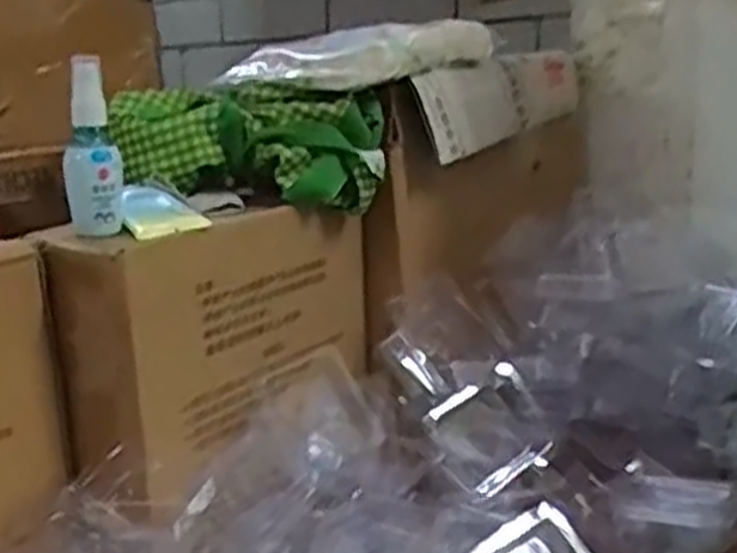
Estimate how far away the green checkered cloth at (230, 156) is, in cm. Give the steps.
Endpoints: (110, 133), (384, 152)
Real span ~ 21.8 cm
Span in pixels = sqrt((384 - 110)**2 + (152 - 133)**2) = 275 px
Focal length ~ 950 px
Depth = focal length * real span / span in pixels = 950 * 21.8 / 275 = 75.3 cm
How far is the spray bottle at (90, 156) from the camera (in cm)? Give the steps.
Endpoints: (93, 55), (93, 237)
Real span ~ 12.1 cm
Span in pixels = 237 - 55 = 182 px
Depth = focal length * real span / span in pixels = 950 * 12.1 / 182 = 63.2 cm
